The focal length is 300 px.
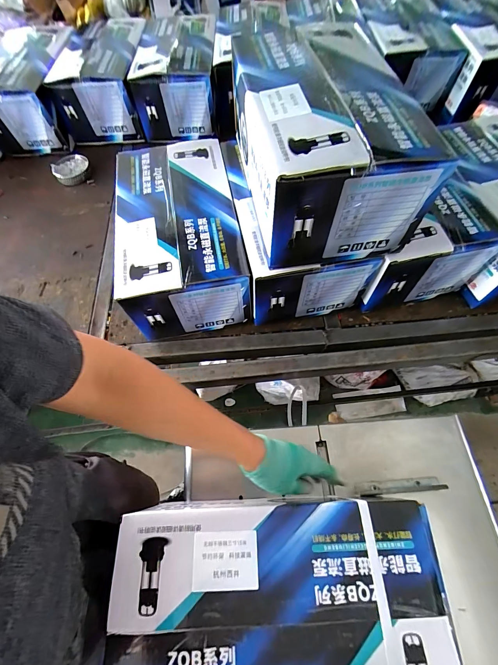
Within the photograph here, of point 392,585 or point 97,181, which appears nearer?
point 392,585

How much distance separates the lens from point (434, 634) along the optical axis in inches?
13.12

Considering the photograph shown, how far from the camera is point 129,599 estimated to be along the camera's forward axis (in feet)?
1.166

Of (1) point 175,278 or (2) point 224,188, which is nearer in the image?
(1) point 175,278

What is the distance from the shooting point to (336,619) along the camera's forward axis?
342 millimetres

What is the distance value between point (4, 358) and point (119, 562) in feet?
0.971

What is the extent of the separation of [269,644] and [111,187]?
0.974 metres

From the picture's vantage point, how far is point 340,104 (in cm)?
42.5

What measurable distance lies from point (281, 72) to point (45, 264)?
2.300 ft

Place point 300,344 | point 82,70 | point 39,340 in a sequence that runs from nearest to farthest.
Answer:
1. point 39,340
2. point 300,344
3. point 82,70

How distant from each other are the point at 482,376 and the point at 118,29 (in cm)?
176.6

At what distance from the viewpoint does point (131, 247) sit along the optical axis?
0.549m

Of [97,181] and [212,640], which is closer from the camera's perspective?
[212,640]

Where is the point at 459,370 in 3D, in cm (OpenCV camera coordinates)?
(86.8, 15.6, 123.9)

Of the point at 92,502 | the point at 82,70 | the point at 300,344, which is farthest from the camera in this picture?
the point at 82,70

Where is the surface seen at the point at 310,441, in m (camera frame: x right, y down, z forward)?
(0.122, 0.215, 0.594)

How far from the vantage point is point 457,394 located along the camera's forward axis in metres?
1.242

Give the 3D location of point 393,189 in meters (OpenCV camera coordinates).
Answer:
(0.192, -0.189, 0.398)

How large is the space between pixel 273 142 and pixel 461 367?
4.140 ft

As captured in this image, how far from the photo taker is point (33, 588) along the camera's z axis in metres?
0.230

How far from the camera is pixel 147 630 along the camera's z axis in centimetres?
34.1

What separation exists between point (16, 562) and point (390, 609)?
38.7 centimetres

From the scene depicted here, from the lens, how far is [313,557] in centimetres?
37.0
